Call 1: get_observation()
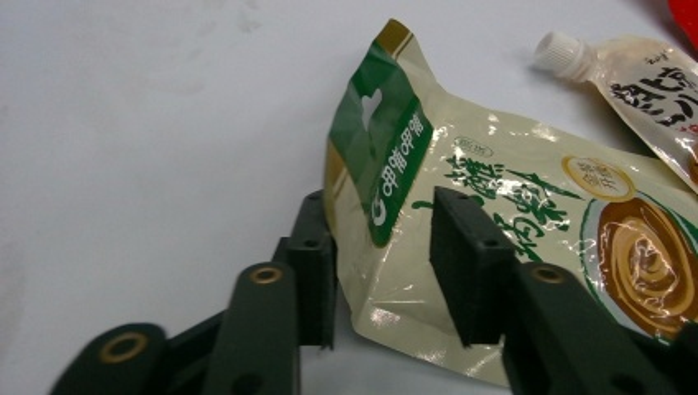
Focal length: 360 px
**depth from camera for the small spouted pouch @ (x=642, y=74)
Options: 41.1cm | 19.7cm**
19.7cm

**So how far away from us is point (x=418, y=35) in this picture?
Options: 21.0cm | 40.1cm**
21.0cm

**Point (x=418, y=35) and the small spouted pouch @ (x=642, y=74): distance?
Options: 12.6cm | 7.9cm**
12.6cm

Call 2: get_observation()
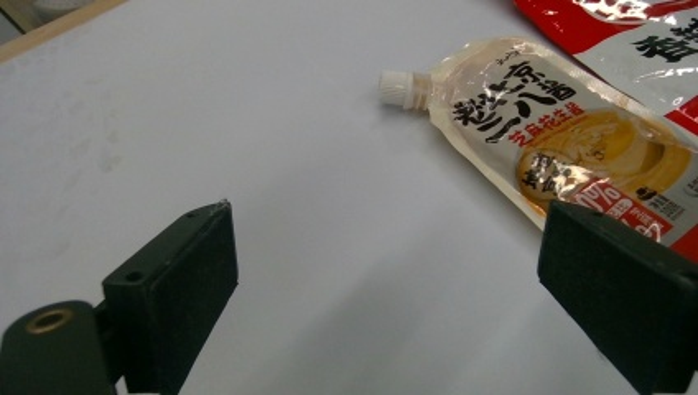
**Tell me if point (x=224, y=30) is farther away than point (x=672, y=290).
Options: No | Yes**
Yes

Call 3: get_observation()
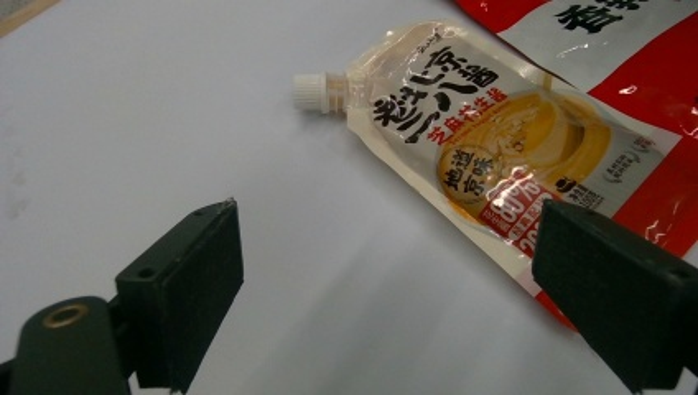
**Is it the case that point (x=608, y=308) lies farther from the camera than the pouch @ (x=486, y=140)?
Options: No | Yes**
No

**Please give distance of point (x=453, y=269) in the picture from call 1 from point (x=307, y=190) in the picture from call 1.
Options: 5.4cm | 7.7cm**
7.7cm

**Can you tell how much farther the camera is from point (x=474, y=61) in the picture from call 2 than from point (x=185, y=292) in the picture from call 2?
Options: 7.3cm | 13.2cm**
13.2cm

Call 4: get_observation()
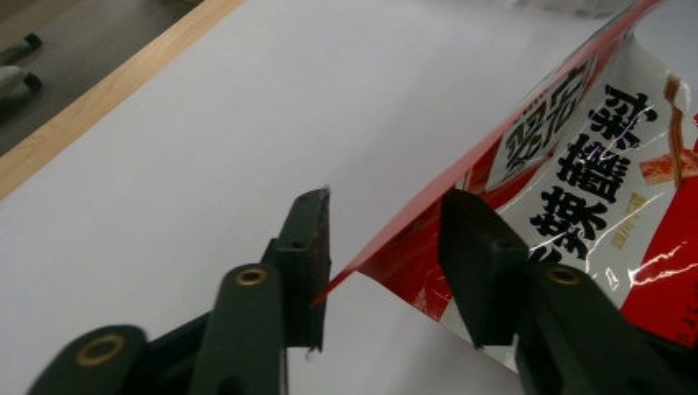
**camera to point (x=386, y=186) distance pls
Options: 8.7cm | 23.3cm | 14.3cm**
23.3cm

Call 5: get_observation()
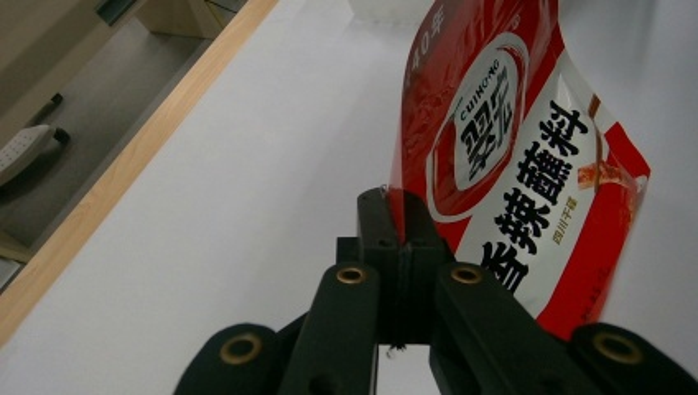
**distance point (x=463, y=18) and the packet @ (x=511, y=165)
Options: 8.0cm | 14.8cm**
8.0cm

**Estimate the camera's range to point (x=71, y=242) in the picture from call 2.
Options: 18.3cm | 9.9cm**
18.3cm

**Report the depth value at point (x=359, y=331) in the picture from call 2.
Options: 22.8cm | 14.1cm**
14.1cm

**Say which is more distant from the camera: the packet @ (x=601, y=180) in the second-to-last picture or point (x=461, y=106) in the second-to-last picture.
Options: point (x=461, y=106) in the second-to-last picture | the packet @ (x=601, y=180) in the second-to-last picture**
point (x=461, y=106) in the second-to-last picture

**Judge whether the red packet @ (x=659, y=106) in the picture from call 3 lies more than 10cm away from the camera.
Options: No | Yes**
Yes

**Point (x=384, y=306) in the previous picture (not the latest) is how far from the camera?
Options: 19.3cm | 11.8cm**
19.3cm

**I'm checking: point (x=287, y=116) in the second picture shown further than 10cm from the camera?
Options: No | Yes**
Yes

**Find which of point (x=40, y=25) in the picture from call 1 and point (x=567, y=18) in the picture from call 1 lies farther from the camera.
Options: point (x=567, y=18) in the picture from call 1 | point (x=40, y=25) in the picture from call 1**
point (x=567, y=18) in the picture from call 1

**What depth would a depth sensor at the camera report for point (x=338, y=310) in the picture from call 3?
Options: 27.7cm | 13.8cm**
13.8cm

